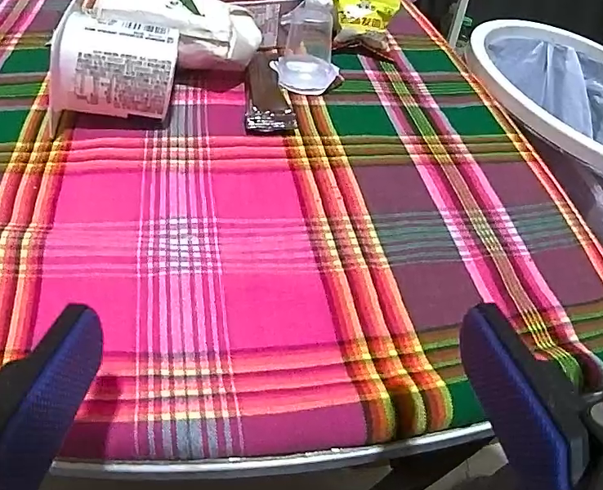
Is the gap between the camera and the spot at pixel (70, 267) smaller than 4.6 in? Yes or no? no
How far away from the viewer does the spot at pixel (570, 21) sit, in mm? 1316 mm
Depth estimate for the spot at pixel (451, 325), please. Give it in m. 0.19 m
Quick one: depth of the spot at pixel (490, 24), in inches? 16 in
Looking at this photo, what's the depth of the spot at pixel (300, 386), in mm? 161 mm
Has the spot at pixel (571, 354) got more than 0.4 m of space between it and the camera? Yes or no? no
